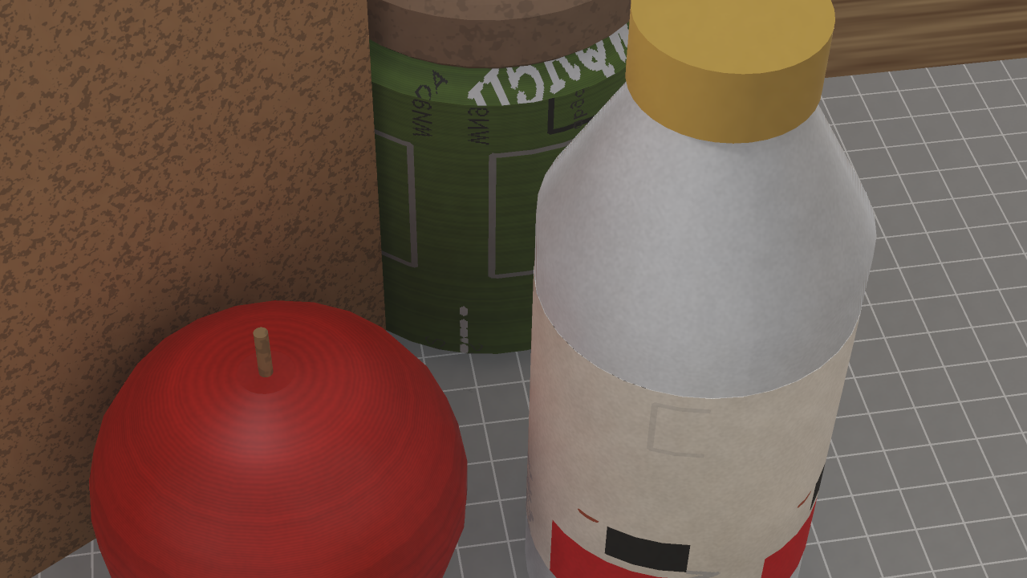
The bottle at (694, 303) is at a depth of 262 mm.
The bottle at (694, 303) and the surface at (765, 331) sit about 12 mm from each other.
From the lens, the surface at (227, 135) is about 310 mm away.
Measured in 3D, the distance from the surface at (272, 369) to the surface at (227, 135) is 45 mm.
The depth of the surface at (233, 111) exceeds that of the surface at (765, 331) by 44 mm.
Relative to the camera, the surface at (872, 250) sits at a depth of 277 mm.
The surface at (272, 369) has a depth from the camera of 298 mm.
The estimated depth of the surface at (793, 206) from the camera is 260 mm.
